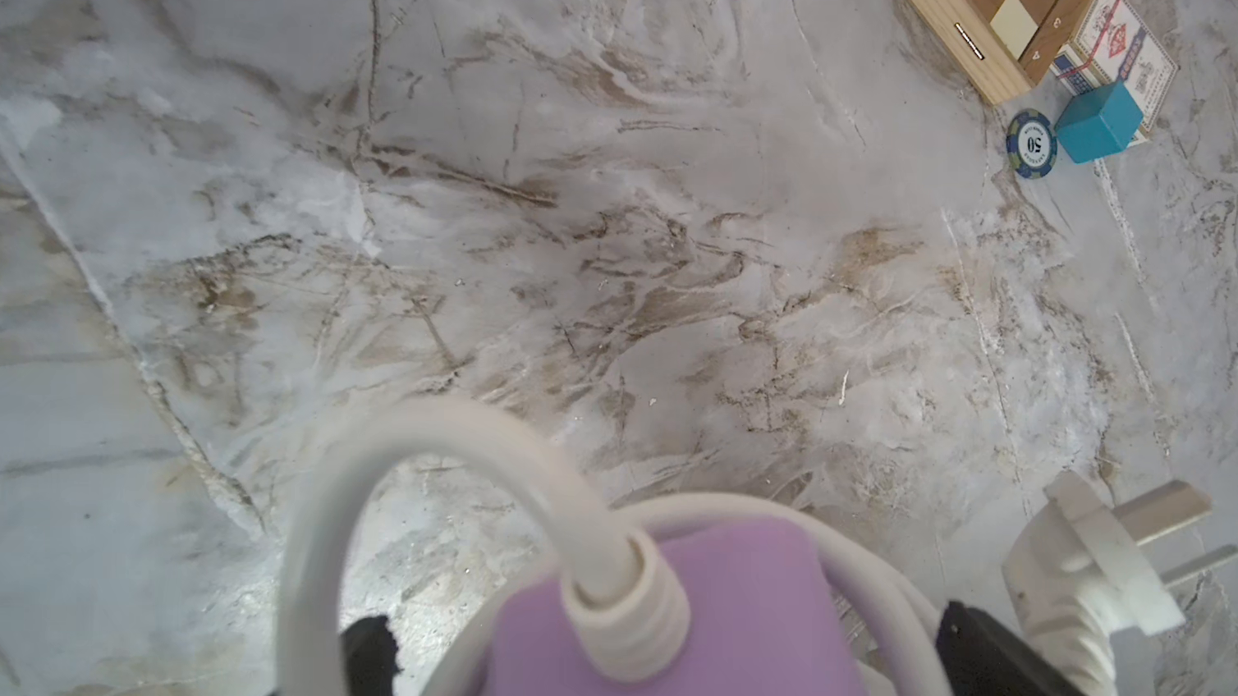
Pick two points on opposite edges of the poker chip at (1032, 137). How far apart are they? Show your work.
Physical span ≈ 3.9 cm
Endpoints: (1032, 110), (1032, 177)
Apparent span = 177 − 110 = 67 px
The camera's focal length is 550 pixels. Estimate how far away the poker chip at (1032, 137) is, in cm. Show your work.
Depth = focal length × physical span ÷ apparent span = 550 × 3.9 ÷ 67 = 32.0 cm
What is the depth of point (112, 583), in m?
0.206
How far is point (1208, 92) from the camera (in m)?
0.404
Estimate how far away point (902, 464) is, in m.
0.319
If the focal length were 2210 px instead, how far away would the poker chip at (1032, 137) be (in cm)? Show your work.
Depth = focal length × physical span ÷ apparent span = 2210 × 3.9 ÷ 67 = 128.6 cm
